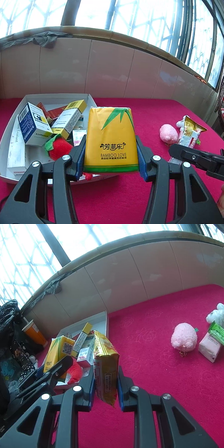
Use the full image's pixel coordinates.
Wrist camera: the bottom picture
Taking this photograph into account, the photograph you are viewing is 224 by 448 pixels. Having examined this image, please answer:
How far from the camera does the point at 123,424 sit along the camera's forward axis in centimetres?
14.4

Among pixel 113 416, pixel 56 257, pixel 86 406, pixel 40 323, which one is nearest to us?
pixel 86 406

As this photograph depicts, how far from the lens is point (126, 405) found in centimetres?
6.2

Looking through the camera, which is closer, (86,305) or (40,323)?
(86,305)

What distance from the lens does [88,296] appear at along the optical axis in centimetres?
45.3

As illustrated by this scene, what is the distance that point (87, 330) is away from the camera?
12.88 inches

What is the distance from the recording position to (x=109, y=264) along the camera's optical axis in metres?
0.364

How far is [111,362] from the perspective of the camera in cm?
8.2

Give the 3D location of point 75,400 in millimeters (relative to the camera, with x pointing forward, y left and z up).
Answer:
(63, 26, -46)

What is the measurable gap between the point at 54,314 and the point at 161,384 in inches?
22.32

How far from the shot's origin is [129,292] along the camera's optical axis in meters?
0.438

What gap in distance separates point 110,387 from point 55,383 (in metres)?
0.079

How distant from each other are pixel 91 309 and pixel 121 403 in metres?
0.475

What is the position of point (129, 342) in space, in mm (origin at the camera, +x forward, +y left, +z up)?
(301, -50, -19)

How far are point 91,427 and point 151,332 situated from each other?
283mm

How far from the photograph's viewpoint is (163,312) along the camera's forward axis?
34.0 centimetres

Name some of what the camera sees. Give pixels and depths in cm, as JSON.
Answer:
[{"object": "pink plush", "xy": [184, 338], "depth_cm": 18.1}, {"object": "yellow snack bag", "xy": [106, 365], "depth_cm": 8.2}]

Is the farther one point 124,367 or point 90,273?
point 90,273
